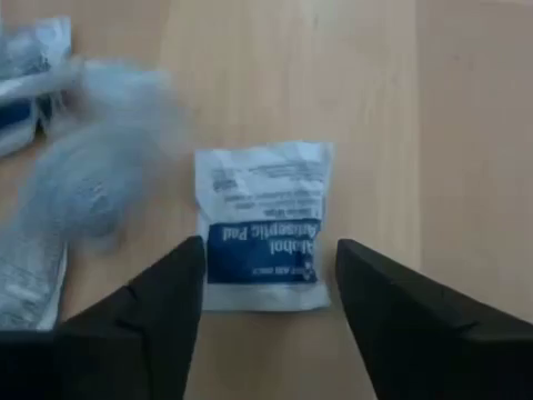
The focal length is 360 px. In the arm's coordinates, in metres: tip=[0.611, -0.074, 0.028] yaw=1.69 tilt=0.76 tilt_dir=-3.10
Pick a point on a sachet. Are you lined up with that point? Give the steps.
Sachet: pixel (264, 226)
Going straight down, the gripper lands at: (264, 260)
Gap right in the image ~ 0.000 m
Gap up in the image ~ 0.010 m
Image right, in the arm's axes = (cos(yaw), sin(yaw)) = (cos(1.69), sin(1.69)) = (-0.119, 0.993)
Image up, in the arm's axes = (-sin(yaw), cos(yaw)) = (-0.993, -0.119)
Move = gap right * image right + gap up * image up = 0.000 * (-0.119, 0.993) + 0.010 * (-0.993, -0.119) = (-0.010, -0.001) m
Goal = tip + move = (0.611, -0.074) + (-0.010, -0.001) = (0.601, -0.075) m
Distance to move = sqrt((-0.010)**2 + (-0.001)**2) = 0.010 m
Lined up (within 0.02 m)? 0.010 < 0.02, so yes
